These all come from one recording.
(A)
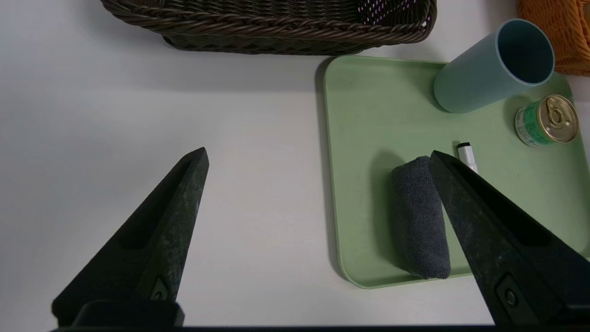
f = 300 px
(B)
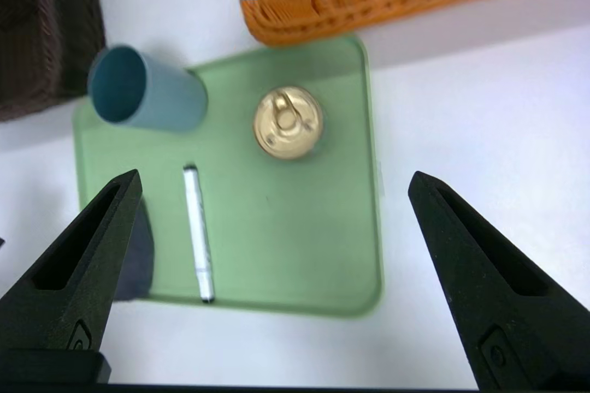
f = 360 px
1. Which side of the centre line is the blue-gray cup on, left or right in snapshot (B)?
left
